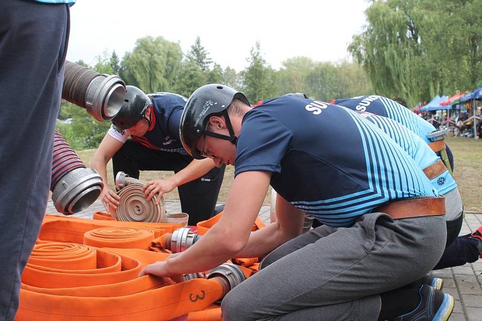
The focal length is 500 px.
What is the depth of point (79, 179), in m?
1.65
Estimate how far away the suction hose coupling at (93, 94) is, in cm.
170.4
